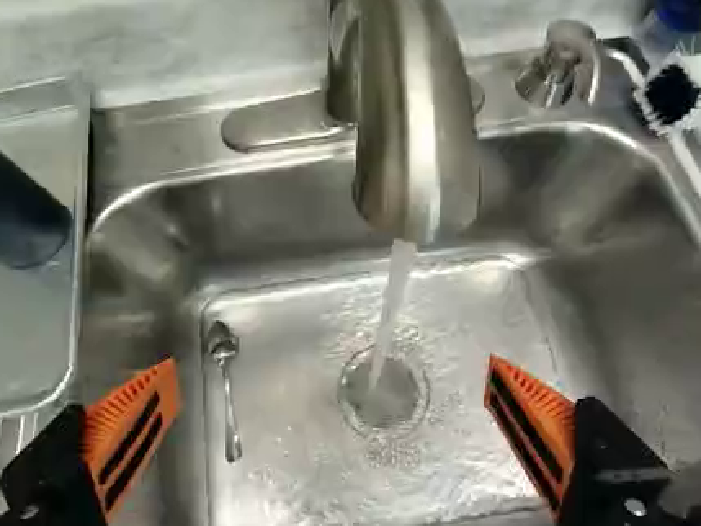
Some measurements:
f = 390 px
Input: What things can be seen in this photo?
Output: Sink, faucet, running water, spoon, drain, tray, dark cup, brush, gripper fingers
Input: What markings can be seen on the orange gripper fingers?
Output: The orange fingers have dark stripes running along their length.
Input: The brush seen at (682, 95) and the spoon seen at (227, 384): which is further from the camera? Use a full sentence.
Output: Of the brush seen at (682, 95) and the spoon seen at (227, 384), the one farther from the camera is the spoon.
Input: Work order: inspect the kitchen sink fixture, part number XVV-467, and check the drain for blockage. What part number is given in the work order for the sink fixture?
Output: XVV-467
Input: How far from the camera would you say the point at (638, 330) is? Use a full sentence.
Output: Relative to the camera, the point at (638, 330) sits at a depth of 40.1 cm.
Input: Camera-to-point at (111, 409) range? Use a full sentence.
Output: Along the camera's viewing axis, the point at (111, 409) is 13.1 cm out.
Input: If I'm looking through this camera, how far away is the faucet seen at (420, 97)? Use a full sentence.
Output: The photo places the faucet seen at (420, 97) at a depth of 14.5 cm.
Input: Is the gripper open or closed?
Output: It is open.
